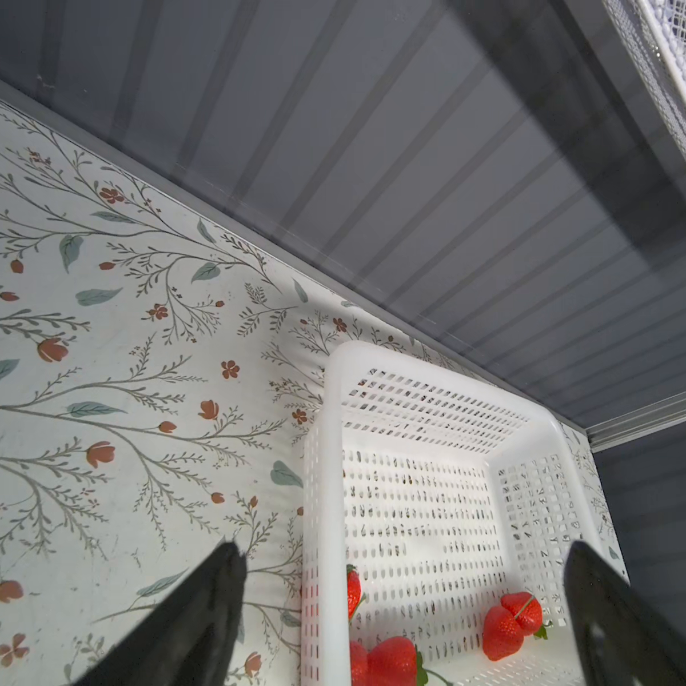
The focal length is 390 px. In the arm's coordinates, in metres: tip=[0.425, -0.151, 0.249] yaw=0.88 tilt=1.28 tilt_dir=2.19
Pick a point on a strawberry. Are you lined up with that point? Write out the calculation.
Strawberry: pixel (502, 637)
Spot straight below the gripper: (148, 641)
Error right in the picture ≈ 0.301 m
Error up in the picture ≈ 0.018 m
Picture right, in the arm's axes = (cos(yaw), sin(yaw)) = (cos(0.88), sin(0.88)) = (0.637, 0.771)
Picture up, in the arm's axes = (-sin(yaw), cos(yaw)) = (-0.771, 0.637)
Move = error right · picture right + error up · picture up = 0.301 · (0.637, 0.771) + 0.018 · (-0.771, 0.637) = (0.178, 0.244) m
New position = tip + move = (0.425, -0.151) + (0.178, 0.244) = (0.603, 0.093) m
Length of the move = √(0.178² + 0.244²) = 0.302 m
Lined up (within 0.02 m)? 0.302 ≥ 0.02, so no
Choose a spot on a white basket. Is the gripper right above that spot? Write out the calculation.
White basket: pixel (445, 494)
Spot straight below the gripper: (148, 641)
Error right in the picture ≈ 0.258 m
Error up in the picture ≈ 0.143 m
Picture right, in the arm's axes = (cos(yaw), sin(yaw)) = (cos(0.88), sin(0.88)) = (0.637, 0.771)
Picture up, in the arm's axes = (-sin(yaw), cos(yaw)) = (-0.771, 0.637)
Move = error right · picture right + error up · picture up = 0.258 · (0.637, 0.771) + 0.143 · (-0.771, 0.637) = (0.054, 0.290) m
New position = tip + move = (0.425, -0.151) + (0.054, 0.290) = (0.479, 0.139) m
Length of the move = √(0.054² + 0.290²) = 0.295 m
Lined up (within 0.02 m)? 0.295 ≥ 0.02, so no
